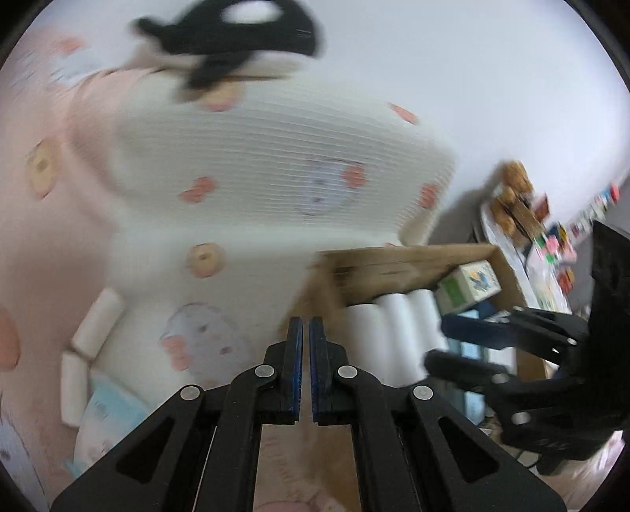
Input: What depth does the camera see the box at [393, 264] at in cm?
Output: approximately 21.8 cm
